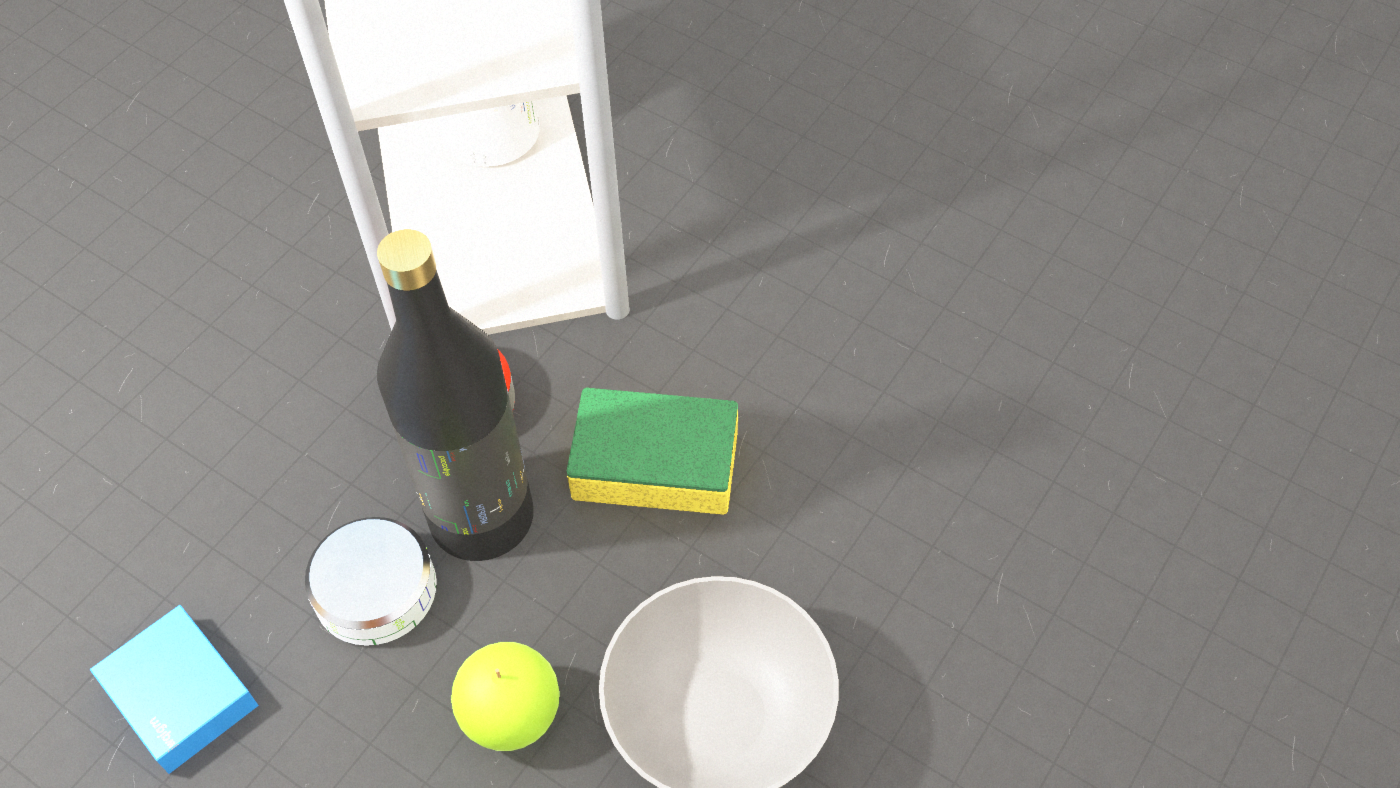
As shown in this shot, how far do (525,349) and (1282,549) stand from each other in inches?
22.59

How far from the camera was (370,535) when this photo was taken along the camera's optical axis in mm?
1015

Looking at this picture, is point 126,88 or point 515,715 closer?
point 515,715

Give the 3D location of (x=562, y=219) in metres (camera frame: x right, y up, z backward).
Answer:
(-0.112, 0.142, -1.202)

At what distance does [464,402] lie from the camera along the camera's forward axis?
34.87 inches

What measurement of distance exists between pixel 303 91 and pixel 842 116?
47.5 cm

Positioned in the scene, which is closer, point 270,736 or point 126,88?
point 270,736

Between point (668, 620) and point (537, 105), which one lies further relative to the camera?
point (537, 105)

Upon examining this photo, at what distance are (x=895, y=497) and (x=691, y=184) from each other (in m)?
0.34

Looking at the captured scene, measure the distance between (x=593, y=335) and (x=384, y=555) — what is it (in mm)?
249

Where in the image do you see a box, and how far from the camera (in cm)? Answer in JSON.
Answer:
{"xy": [174, 689], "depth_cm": 96.4}

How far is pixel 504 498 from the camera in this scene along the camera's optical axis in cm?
99.0

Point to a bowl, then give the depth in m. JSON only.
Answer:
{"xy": [718, 686], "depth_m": 0.983}

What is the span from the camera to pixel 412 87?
37.53 inches

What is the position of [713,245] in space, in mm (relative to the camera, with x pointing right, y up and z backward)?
(11, 121, -1196)

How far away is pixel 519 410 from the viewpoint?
3.645ft

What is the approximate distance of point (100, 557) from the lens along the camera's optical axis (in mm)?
1048

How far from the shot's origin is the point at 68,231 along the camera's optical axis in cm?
121.5

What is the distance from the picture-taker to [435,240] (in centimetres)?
119.2
